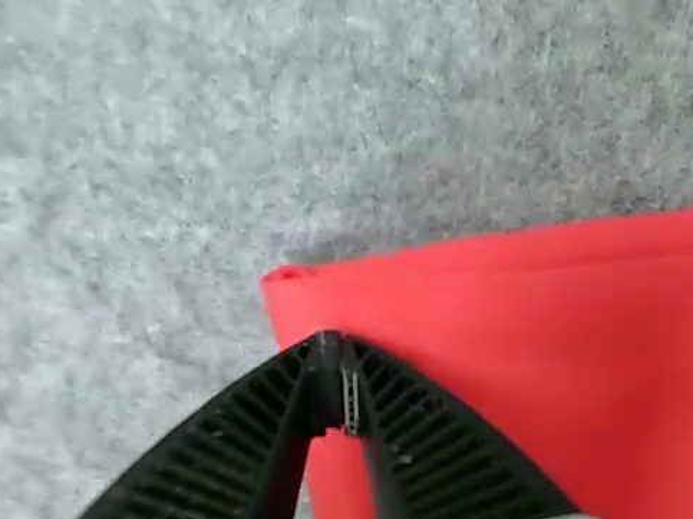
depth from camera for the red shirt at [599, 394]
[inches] 5.3 in.
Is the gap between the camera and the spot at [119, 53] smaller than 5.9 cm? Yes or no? No.
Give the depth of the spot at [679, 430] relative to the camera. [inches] 5.2 in.
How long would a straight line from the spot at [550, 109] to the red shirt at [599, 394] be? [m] 0.060 m.
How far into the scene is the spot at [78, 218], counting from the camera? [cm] 13.6 cm.
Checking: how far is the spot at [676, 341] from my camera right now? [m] 0.132 m.
